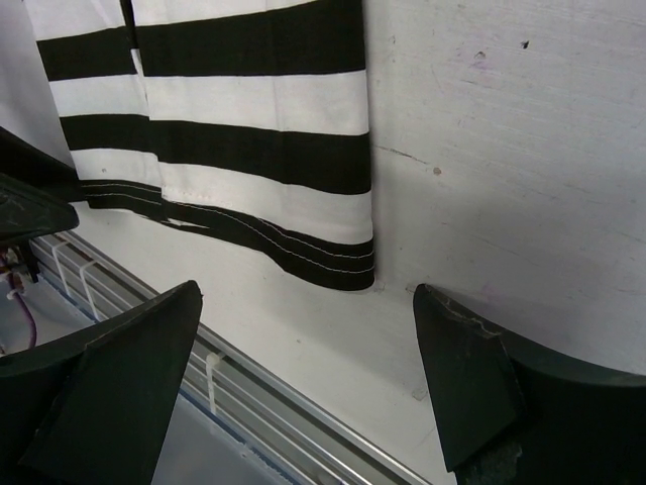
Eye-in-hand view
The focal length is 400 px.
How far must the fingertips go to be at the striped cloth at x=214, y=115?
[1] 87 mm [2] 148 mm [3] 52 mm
1
